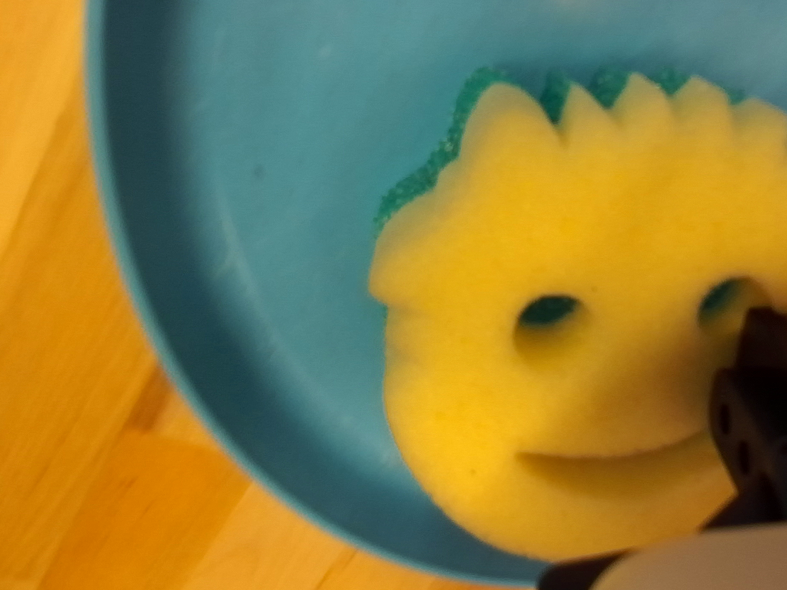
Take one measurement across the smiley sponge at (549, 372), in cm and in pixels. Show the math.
Actual size ≈ 9.5 cm
Edge pixels: (450, 517), (734, 104)
Apparent size = √((734 - 450)² + (517 - 104)²) = 501 px
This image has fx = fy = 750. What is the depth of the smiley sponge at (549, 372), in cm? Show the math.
Depth = focal length · actual size / apparent size = 750 · 9.5 / 501 = 14.2 cm
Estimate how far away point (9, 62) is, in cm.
13.0
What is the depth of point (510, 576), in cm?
21.1
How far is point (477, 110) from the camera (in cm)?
12.5
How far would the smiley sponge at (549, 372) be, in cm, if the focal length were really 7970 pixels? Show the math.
Depth = focal length · actual size / apparent size = 7970 · 9.5 / 501 = 151.1 cm
